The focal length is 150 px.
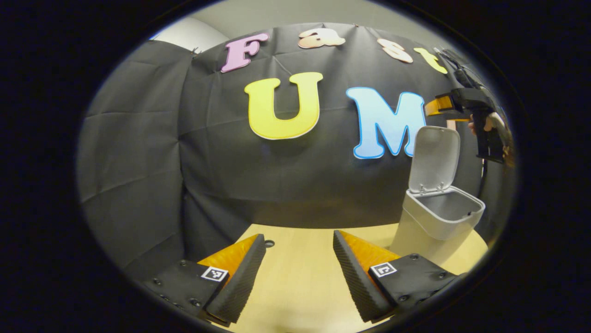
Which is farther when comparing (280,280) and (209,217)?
(209,217)

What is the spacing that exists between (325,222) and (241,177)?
0.454 meters

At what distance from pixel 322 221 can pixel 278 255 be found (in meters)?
0.263

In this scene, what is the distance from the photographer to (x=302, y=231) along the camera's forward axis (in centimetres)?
64.4

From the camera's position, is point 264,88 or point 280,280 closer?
point 280,280

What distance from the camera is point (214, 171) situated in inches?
26.92

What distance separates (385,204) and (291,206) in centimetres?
42.4

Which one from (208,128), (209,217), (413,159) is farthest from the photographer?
(209,217)

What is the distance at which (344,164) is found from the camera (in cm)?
56.3

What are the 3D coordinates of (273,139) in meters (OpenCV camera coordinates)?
(-0.089, -0.143, 0.601)

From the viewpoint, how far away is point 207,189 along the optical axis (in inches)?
28.09

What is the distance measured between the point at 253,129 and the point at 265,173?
22.6 cm

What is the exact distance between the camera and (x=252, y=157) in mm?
631

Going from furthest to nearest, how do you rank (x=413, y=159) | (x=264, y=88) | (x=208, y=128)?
(x=208, y=128)
(x=264, y=88)
(x=413, y=159)

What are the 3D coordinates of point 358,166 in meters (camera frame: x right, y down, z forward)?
(0.252, -0.016, 0.553)

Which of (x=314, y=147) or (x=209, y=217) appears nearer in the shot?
(x=314, y=147)

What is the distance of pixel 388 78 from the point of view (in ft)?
1.518

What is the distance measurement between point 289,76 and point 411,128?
1.993 ft

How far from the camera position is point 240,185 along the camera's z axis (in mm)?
666

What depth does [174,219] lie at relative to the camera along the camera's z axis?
56.6 centimetres

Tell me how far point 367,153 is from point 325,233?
1.429ft

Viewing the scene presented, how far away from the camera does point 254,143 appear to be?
0.620 meters

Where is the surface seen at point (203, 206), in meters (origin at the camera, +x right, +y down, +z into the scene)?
(-0.537, 0.245, 0.729)
